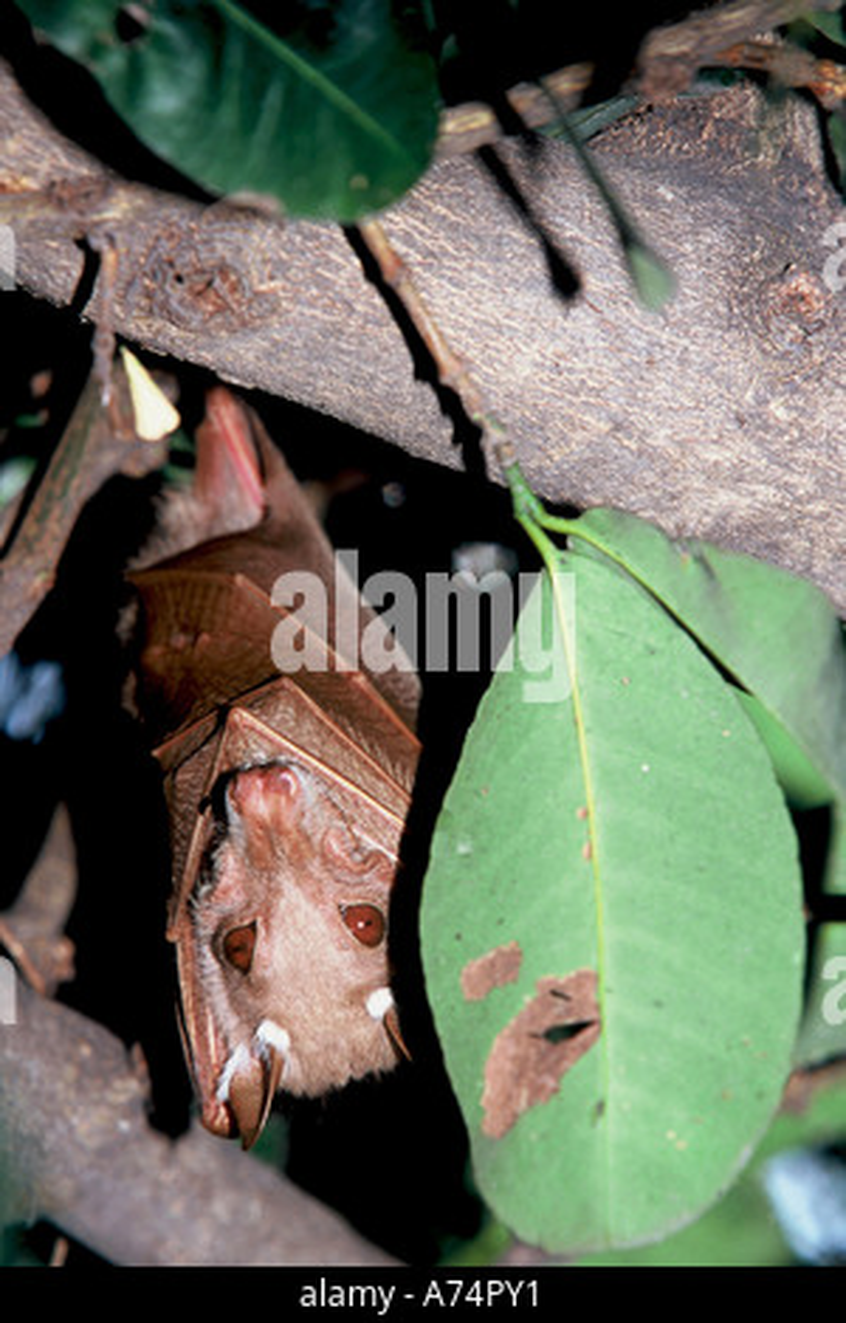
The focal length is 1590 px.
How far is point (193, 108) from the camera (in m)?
0.199
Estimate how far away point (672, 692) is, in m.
0.212
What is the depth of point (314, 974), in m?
0.315
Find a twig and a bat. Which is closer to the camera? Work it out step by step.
Twig: pixel (435, 339), depth ≈ 21.9 cm
Bat: pixel (269, 782), depth ≈ 29.6 cm
Comparison: 21.9 < 29.6
Answer: twig
